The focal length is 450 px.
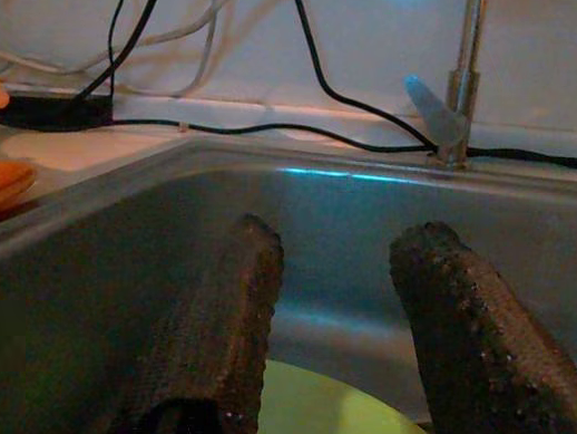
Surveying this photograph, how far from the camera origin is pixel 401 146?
1.526 feet

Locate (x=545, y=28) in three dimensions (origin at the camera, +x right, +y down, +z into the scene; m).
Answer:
(0.245, -0.180, 0.404)

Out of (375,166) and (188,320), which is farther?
(375,166)

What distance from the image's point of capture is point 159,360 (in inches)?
2.46

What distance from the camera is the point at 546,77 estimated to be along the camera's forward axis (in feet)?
1.380

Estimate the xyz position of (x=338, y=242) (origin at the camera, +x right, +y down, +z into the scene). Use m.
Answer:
(0.048, 0.024, 0.425)

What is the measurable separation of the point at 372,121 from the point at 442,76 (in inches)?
3.27

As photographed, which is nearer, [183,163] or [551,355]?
[551,355]

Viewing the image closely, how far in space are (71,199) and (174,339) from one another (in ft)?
0.920

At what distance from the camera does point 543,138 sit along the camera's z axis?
43.9cm

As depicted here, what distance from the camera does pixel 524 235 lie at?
383 millimetres

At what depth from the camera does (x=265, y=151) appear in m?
0.444

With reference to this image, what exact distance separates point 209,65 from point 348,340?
337 mm

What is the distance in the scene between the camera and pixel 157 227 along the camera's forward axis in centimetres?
35.7

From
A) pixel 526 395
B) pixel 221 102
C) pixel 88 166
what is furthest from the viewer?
pixel 221 102

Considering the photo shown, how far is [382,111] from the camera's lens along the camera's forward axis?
44.3 cm

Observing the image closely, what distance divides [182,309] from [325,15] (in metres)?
0.438

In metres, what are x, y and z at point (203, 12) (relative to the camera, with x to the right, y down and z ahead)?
(-0.092, -0.220, 0.475)

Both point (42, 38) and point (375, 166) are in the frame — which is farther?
point (42, 38)

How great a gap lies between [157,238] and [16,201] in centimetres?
10.2

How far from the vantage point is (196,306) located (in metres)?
0.068

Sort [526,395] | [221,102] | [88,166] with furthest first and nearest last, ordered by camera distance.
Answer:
[221,102]
[88,166]
[526,395]
